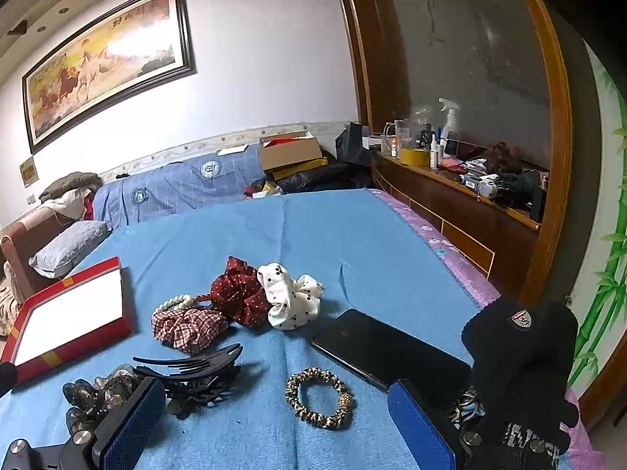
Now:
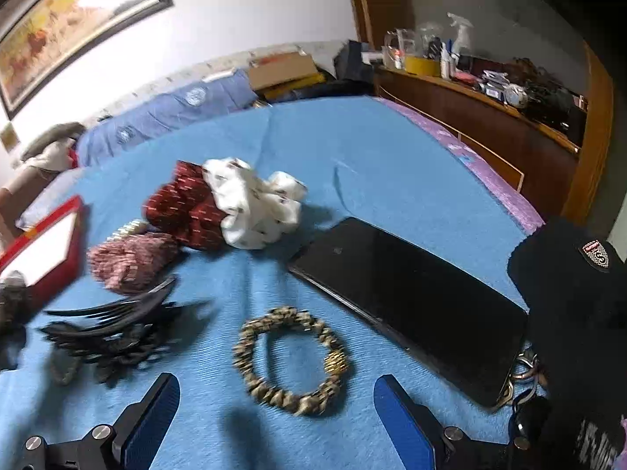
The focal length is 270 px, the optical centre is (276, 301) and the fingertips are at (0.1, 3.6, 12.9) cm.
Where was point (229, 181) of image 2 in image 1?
[276, 283]
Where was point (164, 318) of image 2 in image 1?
[228, 372]
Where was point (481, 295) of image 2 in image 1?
[440, 359]
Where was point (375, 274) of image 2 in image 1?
[369, 348]
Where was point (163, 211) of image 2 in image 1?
[224, 297]
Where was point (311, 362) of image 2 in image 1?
[330, 399]
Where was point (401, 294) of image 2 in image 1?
[384, 360]
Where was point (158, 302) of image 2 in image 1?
[230, 362]
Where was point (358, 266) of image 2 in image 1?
[359, 343]
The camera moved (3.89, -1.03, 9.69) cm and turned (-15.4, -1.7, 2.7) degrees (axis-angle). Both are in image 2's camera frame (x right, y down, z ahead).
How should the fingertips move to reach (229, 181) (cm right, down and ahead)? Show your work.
Match in image 1: (276, 283)
Lens distortion: too large to triangulate
Depth ≈ 17.0 cm
Right of the camera ≈ -3.2 cm
Down from the camera ≈ -8.2 cm
From the fingertips = (right, down, depth) - fingertips = (-3.2, -8.2, 17.0) - (0.1, 3.6, 12.9) = (-3.3, -11.8, 4.1) cm
Would closing now pinch that exact spot? no
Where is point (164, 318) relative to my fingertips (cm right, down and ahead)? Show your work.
Match in image 1: (228, 372)
Lens distortion: too large to triangulate
Depth ≈ 17.3 cm
Right of the camera ≈ -7.6 cm
Down from the camera ≈ 1.2 cm
From the fingertips = (right, down, depth) - fingertips = (-7.6, 1.2, 17.3) - (0.1, 3.6, 12.9) = (-7.7, -2.4, 4.4) cm
Would closing now pinch that exact spot? no
